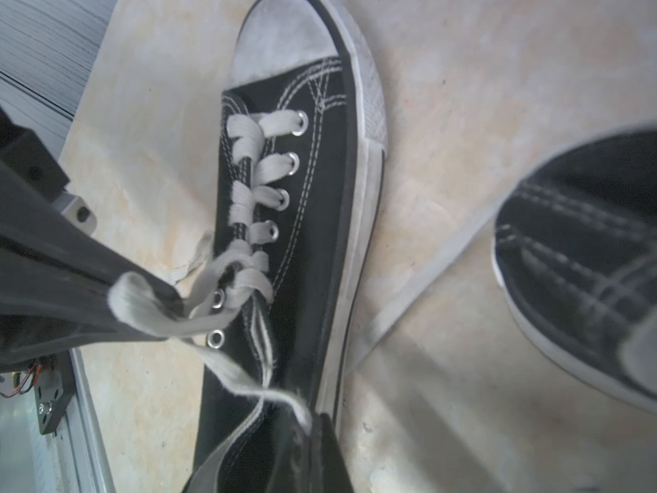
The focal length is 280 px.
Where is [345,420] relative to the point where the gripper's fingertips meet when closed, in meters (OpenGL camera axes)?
(0.013, -0.017, -0.029)

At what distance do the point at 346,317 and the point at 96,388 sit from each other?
0.929 feet

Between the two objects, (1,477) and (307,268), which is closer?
(307,268)

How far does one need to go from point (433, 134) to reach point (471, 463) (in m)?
0.12

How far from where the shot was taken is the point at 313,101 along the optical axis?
120 mm

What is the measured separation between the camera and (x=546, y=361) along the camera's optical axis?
0.09 metres

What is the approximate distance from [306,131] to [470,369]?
10.8cm

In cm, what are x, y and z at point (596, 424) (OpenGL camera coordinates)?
(7.9, -4.9, -8.5)

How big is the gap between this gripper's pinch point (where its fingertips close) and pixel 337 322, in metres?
0.03

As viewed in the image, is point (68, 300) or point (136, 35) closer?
point (68, 300)

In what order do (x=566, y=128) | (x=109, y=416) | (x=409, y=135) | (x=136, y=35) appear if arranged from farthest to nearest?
(x=136, y=35) > (x=109, y=416) > (x=409, y=135) > (x=566, y=128)

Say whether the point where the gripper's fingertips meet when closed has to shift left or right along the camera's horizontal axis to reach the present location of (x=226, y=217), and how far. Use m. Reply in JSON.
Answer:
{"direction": "left", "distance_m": 0.040}

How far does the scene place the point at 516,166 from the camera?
0.349ft

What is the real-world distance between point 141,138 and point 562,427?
1.171 ft

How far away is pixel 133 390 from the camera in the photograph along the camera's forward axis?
21.0 centimetres

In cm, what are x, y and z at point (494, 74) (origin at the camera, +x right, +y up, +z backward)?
(6.4, 6.2, -11.6)

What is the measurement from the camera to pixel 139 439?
0.641 feet

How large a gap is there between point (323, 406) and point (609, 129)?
12.8 centimetres

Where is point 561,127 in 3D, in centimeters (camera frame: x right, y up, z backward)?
(7.9, 3.8, -10.2)

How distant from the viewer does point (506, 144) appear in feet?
0.36

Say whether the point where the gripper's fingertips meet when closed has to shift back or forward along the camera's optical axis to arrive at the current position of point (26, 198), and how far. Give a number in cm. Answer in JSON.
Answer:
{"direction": "back", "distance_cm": 2.1}

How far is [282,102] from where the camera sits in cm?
12.6

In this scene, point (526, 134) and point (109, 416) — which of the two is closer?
point (526, 134)

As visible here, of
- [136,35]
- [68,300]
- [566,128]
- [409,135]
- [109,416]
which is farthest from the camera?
[136,35]

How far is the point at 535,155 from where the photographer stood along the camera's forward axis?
4.10 inches

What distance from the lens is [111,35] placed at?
0.37 meters

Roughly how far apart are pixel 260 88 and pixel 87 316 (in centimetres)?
11.2
